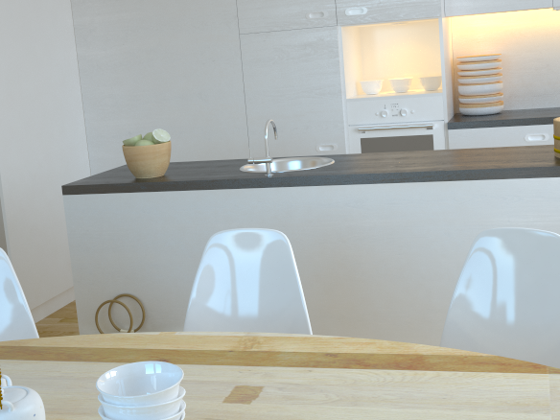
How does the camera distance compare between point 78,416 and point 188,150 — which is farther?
point 188,150

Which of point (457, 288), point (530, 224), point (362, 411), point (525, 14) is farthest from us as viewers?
point (525, 14)

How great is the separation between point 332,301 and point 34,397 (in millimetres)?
1834

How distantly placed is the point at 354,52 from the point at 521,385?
3.77 m

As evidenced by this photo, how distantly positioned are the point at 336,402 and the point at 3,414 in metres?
0.63

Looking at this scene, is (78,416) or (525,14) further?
(525,14)

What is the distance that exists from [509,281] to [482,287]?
76 mm

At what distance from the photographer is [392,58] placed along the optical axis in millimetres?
5405

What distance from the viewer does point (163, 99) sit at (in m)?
5.27

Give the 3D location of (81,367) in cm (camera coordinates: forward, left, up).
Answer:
(203, 47, -37)

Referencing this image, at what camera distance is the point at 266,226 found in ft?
10.9

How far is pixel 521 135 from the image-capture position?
472 centimetres

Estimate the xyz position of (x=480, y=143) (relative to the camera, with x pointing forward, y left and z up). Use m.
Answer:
(4.79, -1.14, 0.38)

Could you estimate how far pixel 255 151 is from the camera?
5.18 metres

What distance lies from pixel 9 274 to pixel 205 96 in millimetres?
2672

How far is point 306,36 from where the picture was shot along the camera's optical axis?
195 inches

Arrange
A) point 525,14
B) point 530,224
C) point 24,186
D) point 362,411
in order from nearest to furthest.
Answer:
point 362,411, point 530,224, point 24,186, point 525,14

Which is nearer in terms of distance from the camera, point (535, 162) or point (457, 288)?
point (457, 288)

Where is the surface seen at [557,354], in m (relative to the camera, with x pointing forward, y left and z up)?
(2.22, -0.72, -0.37)

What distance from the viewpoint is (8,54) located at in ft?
15.3

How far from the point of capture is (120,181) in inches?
138

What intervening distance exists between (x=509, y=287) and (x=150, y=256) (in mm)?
1645

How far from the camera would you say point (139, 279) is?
11.6 feet
